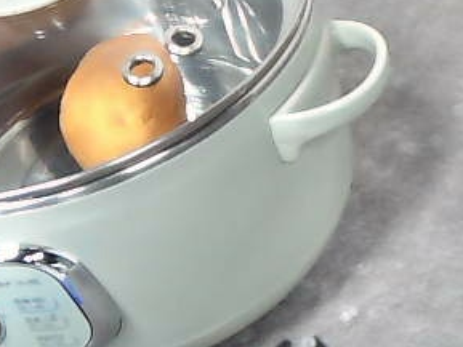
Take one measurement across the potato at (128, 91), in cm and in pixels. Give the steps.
True span: about 6.6 cm
Edge pixels: (59, 126), (177, 67)
Span in the image = sqrt((177 - 59)^2 + (126 - 67)^2) = 132 px
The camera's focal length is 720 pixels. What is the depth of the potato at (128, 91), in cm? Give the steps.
Distance = focal length * true span / span in the image = 720 * 6.6 / 132 = 36.0 cm
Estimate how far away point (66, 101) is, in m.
0.364
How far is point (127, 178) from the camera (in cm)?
26.7
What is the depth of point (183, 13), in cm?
41.5
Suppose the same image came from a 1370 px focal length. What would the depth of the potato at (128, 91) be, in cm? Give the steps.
Distance = focal length * true span / span in the image = 1370 * 6.6 / 132 = 68.5 cm
